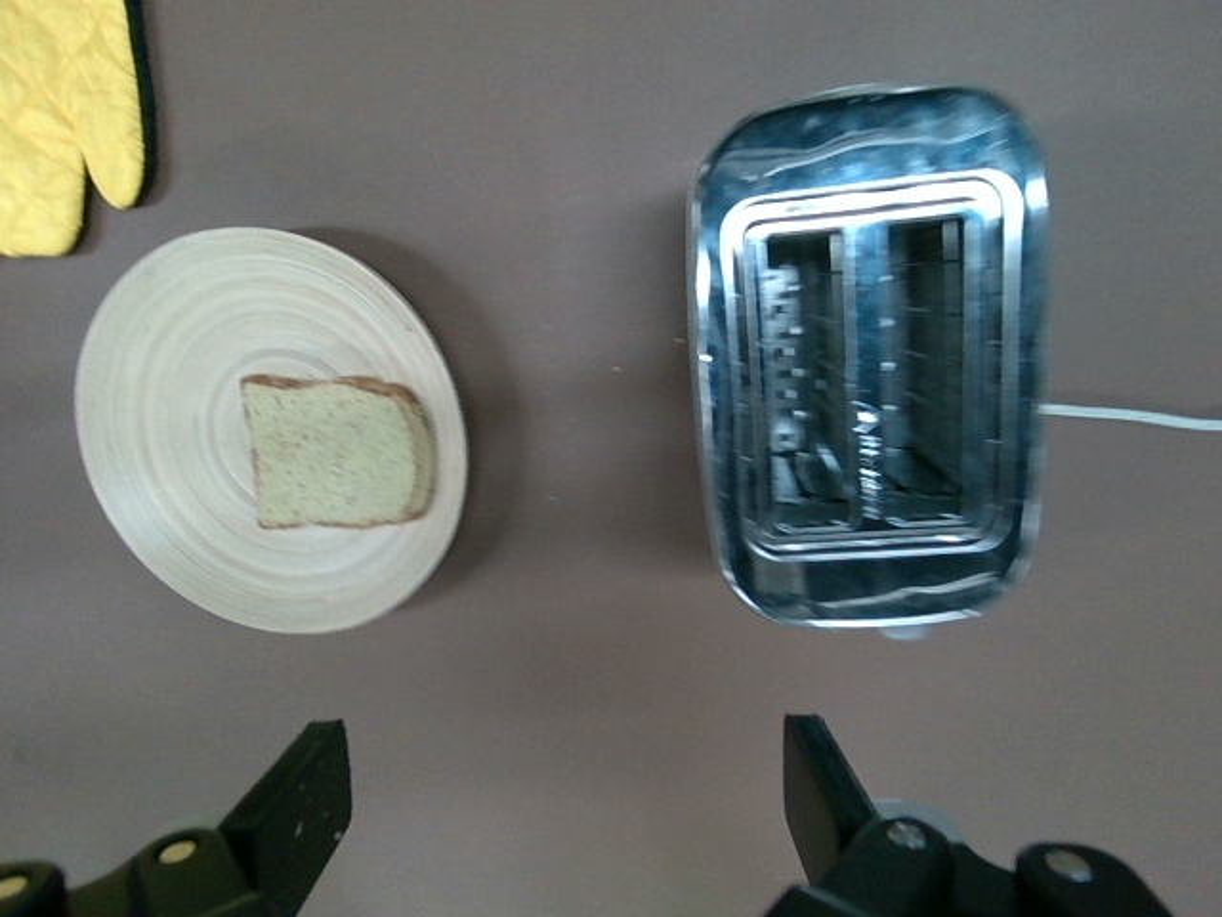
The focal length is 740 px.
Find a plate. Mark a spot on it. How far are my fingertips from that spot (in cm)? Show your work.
Where the fingertips would meet: at (566, 730), depth ≈ 16.4 cm
Plate: at (222, 306), depth ≈ 53.0 cm
Ahead = object depth - fingertip depth = 53.0 - 16.4 = 36.6 cm
Right of the fingertips ≈ -27.3 cm
Down from the fingertips ≈ -17.2 cm
Distance = √(ahead² + right² + down²) = √(36.6² + (-27.3)² + (-17.2)²) = 48.8 cm
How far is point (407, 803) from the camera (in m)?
0.644
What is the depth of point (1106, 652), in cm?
53.2
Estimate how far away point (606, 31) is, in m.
0.479
